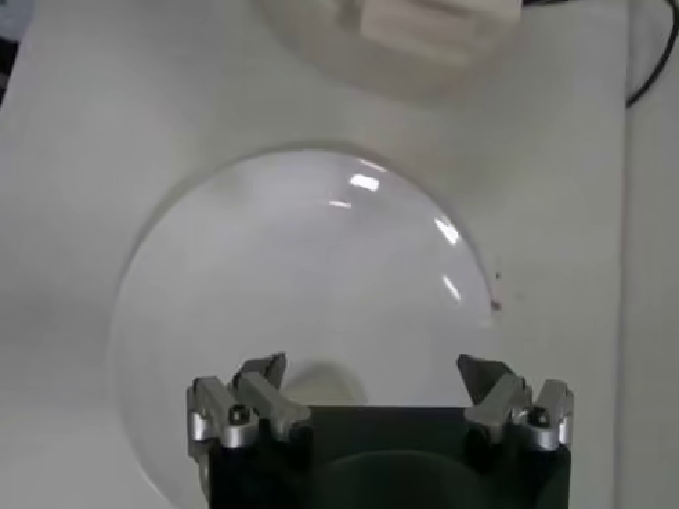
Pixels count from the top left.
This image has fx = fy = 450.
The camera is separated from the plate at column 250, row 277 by 38.2 cm.
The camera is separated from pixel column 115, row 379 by 33.8 cm.
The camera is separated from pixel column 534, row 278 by 44.9 cm.
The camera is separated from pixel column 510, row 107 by 47.1 cm.
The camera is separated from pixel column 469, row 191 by 44.6 cm.
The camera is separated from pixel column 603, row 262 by 47.0 cm.
